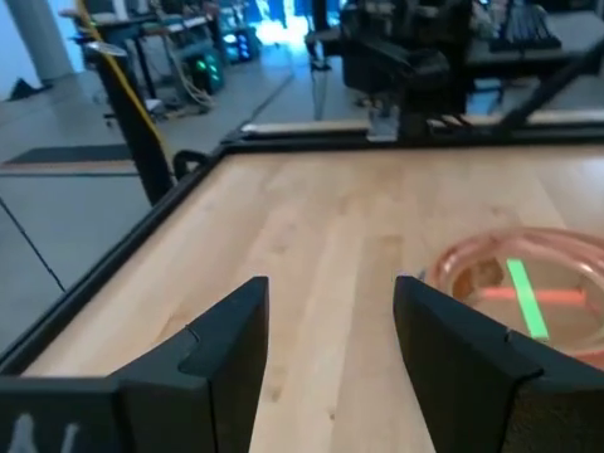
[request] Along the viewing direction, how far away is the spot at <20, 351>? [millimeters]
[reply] 387 mm.
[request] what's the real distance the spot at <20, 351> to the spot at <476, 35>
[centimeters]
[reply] 62.3 cm.
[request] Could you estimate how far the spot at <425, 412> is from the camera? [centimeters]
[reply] 8.7 cm.
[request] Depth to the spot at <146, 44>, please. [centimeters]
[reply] 473.5 cm.
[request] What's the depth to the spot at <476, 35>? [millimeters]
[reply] 513 mm.
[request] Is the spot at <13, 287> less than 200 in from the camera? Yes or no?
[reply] Yes.
